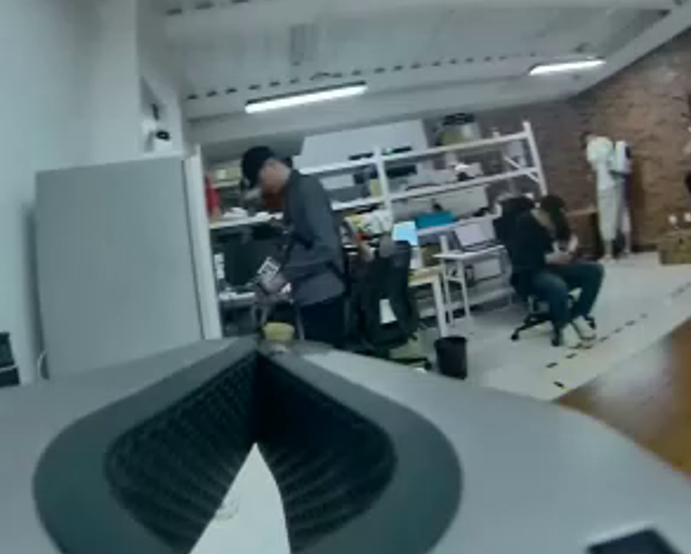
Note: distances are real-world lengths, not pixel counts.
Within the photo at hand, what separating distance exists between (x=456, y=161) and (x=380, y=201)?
1.142m

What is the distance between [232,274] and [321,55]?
7.618 feet

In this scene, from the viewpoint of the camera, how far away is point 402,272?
256.5 centimetres

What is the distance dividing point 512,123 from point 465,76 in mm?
1323

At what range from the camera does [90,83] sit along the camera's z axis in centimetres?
131.6

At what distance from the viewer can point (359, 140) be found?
4306 mm

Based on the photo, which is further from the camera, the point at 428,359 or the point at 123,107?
the point at 428,359

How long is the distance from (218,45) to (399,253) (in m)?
2.303

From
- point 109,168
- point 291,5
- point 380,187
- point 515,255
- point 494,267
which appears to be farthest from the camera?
point 494,267

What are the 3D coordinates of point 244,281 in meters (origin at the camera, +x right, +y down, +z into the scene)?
(-1.003, 0.074, 3.542)

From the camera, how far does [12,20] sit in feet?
2.208

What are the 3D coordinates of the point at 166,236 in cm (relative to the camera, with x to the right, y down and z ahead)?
(-53.7, -10.0, 98.8)

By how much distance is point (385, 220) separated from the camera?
236.0 centimetres

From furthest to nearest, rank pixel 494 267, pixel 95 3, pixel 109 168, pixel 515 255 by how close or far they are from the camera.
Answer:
pixel 494 267 → pixel 515 255 → pixel 95 3 → pixel 109 168

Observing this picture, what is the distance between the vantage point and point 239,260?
11.595 feet

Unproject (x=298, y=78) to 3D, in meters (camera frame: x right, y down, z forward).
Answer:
(-0.459, -2.169, 3.493)

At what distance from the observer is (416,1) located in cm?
219.1

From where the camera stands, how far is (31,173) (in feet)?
3.021

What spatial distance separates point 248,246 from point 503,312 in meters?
2.747

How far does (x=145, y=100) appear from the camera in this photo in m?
1.549

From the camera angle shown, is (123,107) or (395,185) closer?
(123,107)

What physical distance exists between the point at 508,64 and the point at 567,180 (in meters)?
1.754

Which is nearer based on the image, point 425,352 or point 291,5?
point 291,5
